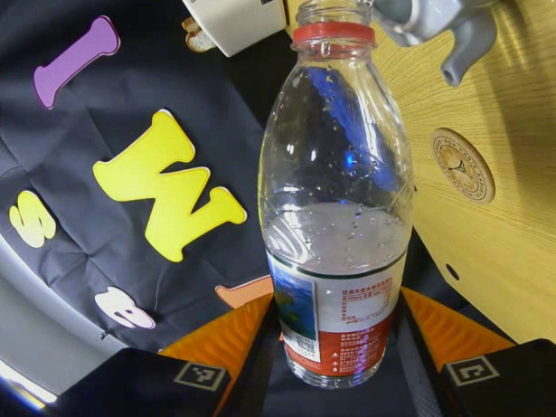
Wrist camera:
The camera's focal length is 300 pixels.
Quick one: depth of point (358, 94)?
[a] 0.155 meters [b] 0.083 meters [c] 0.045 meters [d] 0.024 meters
b

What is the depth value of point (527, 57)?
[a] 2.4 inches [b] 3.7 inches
b

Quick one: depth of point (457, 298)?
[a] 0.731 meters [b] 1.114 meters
a

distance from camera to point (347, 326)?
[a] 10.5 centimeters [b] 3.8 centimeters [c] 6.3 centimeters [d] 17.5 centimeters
a

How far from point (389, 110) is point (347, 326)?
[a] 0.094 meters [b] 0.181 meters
a

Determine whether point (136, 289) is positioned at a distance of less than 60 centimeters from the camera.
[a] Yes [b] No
b

